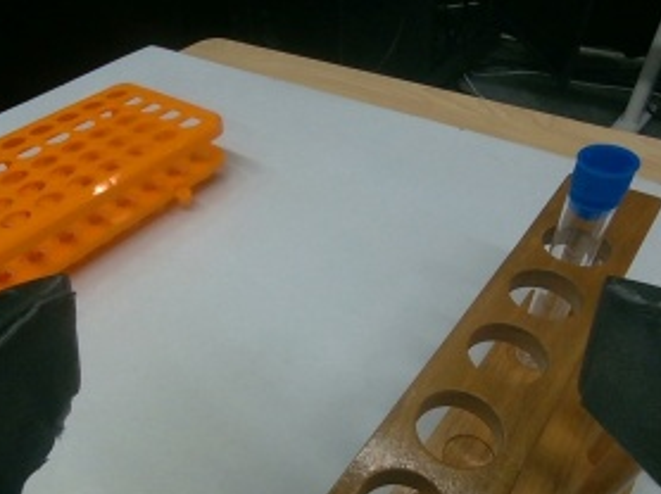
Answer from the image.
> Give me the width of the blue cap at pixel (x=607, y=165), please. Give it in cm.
1.5 cm wide.
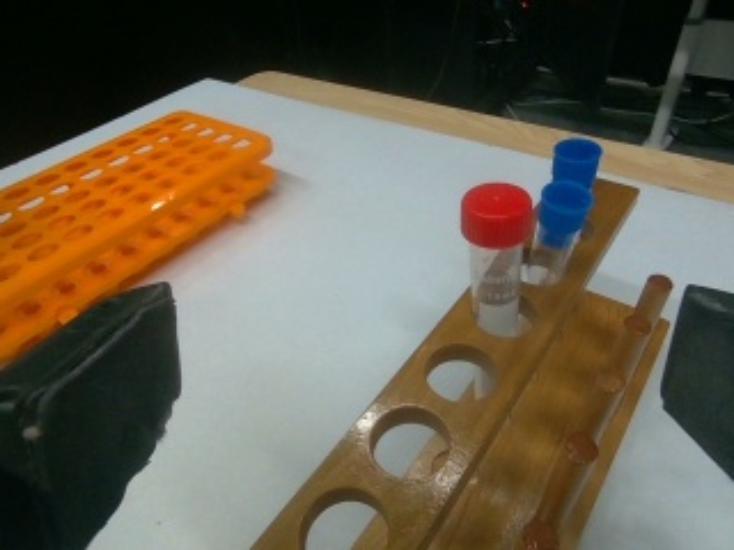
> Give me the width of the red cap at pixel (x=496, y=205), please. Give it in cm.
2.0 cm wide.
